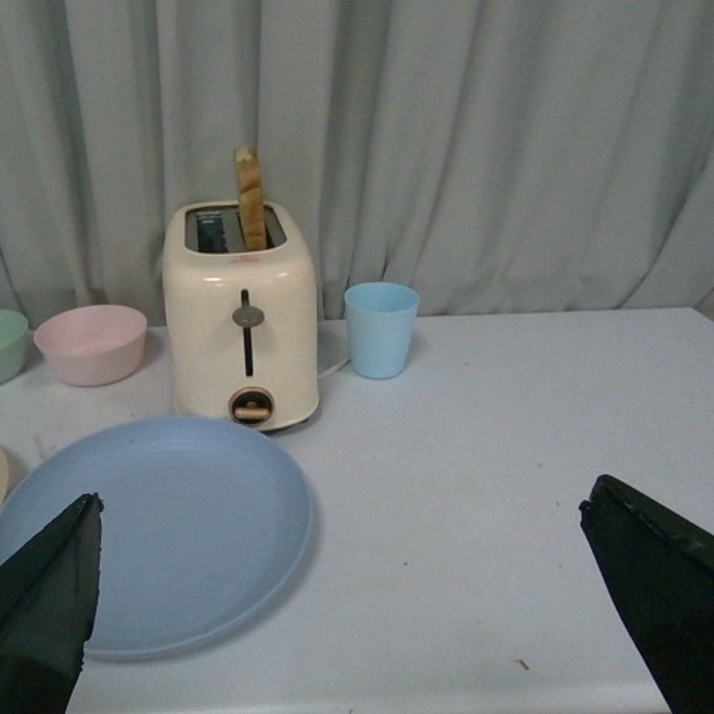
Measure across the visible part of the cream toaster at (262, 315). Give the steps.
Actual size ≈ 12.6 cm
Edges: (167, 317), (316, 315)
Size in the image = √((316 - 167)² + (317 - 315)²) = 149 px
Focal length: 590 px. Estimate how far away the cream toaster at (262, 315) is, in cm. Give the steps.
Depth = focal length · actual size / size in the image = 590 · 12.6 / 149 = 49.9 cm
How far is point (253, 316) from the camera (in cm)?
46.1
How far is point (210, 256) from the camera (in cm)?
48.9
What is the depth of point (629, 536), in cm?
8.8
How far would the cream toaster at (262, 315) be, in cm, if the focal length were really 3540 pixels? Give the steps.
Depth = focal length · actual size / size in the image = 3540 · 12.6 / 149 = 299.4 cm
